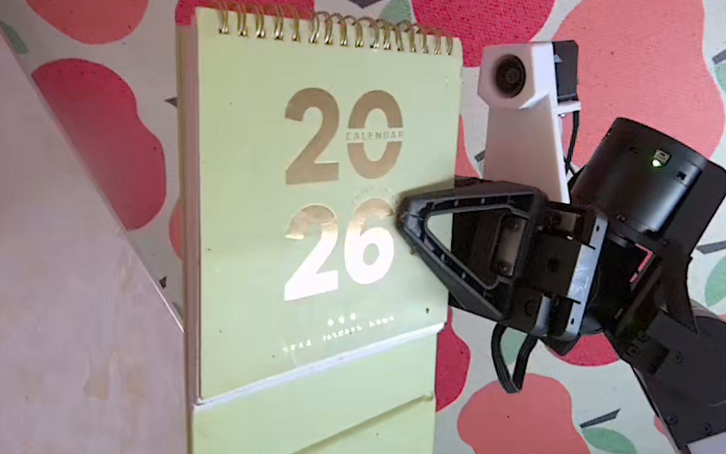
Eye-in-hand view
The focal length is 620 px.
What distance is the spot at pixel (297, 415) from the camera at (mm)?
258 millimetres
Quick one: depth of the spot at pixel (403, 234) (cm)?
28.3 centimetres
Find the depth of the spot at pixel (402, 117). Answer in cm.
26.9 centimetres
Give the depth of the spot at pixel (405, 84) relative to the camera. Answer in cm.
26.7 centimetres
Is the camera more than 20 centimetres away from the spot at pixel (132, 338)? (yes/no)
Yes
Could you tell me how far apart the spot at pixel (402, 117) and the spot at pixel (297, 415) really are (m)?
0.126 metres
